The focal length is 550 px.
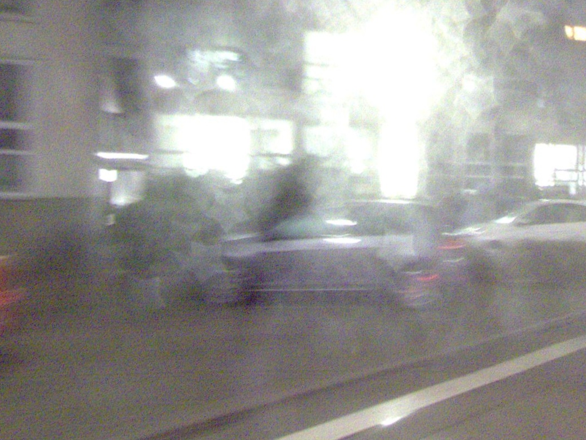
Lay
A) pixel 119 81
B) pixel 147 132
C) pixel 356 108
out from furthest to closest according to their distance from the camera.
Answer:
pixel 119 81 → pixel 356 108 → pixel 147 132

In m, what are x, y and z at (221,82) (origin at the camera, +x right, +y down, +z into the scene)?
(-2.69, -5.04, 20.93)

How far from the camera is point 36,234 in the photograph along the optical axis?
38.4 feet

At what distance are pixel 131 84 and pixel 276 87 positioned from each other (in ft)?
31.8

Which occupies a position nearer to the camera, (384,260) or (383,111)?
(384,260)

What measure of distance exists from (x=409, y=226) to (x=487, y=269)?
3.21m

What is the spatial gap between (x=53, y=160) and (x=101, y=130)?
6896 millimetres

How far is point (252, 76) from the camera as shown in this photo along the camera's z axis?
20393 mm

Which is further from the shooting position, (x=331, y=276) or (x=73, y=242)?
(x=73, y=242)

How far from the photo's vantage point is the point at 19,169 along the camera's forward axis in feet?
40.7

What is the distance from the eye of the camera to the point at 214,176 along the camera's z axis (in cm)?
1788

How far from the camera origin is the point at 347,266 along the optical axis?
7508 millimetres

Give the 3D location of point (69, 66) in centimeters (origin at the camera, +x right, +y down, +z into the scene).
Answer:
(-571, -379, 1437)

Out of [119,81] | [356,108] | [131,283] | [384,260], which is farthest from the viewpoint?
[119,81]

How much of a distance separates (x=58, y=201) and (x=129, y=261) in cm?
348

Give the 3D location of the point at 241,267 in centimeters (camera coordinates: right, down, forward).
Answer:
(-71, 64, 787)

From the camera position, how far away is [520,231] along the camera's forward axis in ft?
38.7

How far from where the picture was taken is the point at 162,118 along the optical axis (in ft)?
73.5

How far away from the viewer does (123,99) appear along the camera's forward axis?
23.1 meters

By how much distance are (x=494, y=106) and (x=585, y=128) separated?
28.2 feet

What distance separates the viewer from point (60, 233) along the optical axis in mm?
13884

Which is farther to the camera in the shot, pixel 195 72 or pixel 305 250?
pixel 195 72

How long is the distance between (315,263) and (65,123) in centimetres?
926
